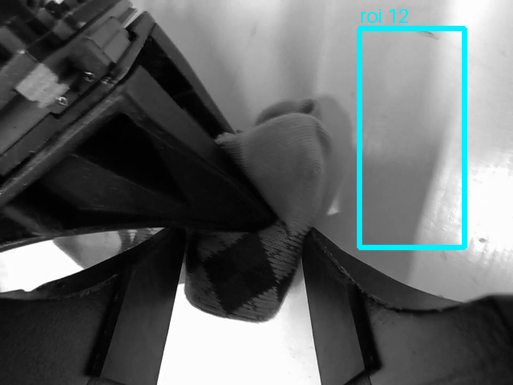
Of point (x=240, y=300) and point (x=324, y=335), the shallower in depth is point (x=324, y=335).
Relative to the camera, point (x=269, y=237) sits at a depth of 5.3 inches.
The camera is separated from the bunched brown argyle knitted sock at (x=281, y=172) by 4.8 inches.
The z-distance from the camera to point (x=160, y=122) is 3.5 inches.
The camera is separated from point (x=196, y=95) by 4.7 inches.
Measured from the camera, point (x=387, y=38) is 4.8 inches away.
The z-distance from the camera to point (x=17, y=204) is 3.9 inches.
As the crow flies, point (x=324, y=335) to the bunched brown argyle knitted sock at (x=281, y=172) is 2.3 inches.
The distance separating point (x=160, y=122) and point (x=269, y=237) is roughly 2.7 inches.
